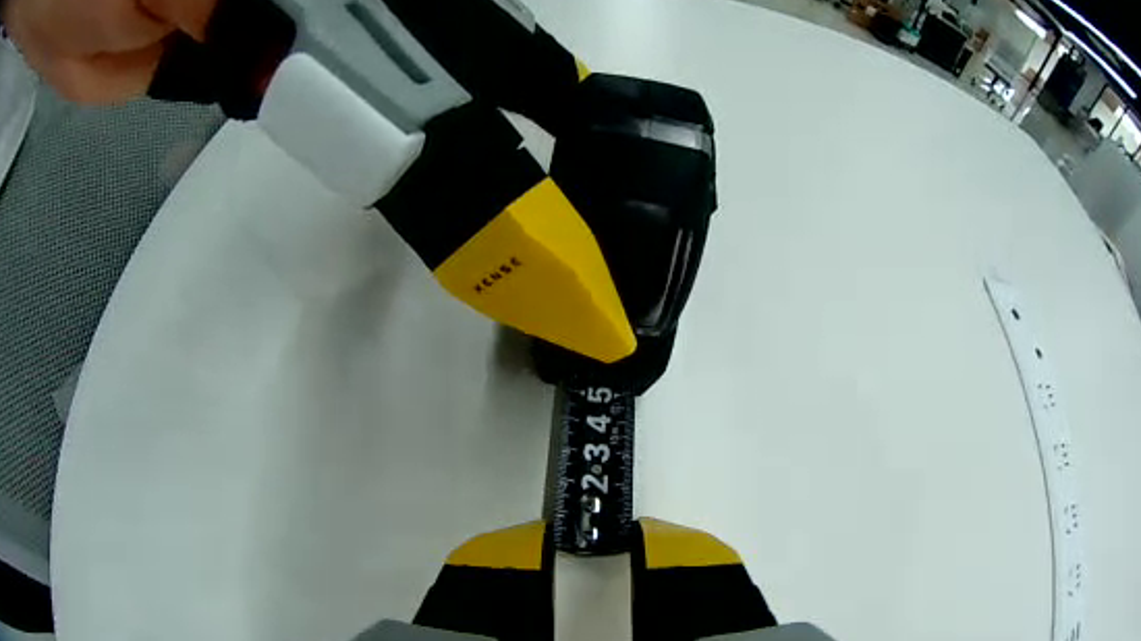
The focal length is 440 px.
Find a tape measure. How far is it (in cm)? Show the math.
Pixel: (594, 415)
Opposite edges: (551, 469), (630, 471)
Span in the image = √((630 − 551)² + (471 − 469)²) = 79 px
Actual span ≈ 2.2 cm
Distance from the camera = focal length × actual span / span in the image = 440 × 2.2 / 79 = 12.3 cm
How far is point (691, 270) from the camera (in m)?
0.111
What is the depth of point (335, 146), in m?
0.060
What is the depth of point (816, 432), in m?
0.152
